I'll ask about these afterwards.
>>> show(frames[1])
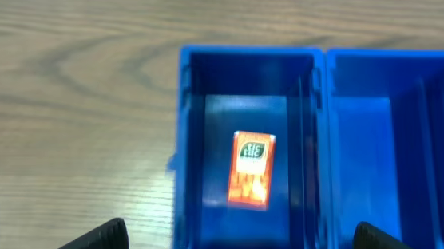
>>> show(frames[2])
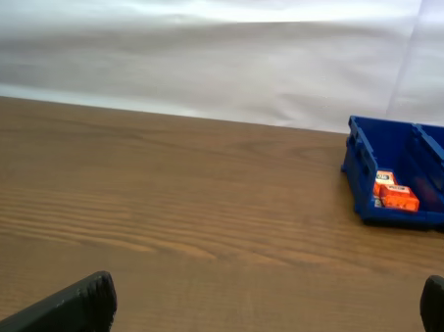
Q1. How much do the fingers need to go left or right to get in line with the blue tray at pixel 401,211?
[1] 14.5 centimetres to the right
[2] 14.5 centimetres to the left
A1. [1] 14.5 centimetres to the right

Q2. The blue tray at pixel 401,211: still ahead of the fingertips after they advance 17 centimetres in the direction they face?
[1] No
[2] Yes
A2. [2] Yes

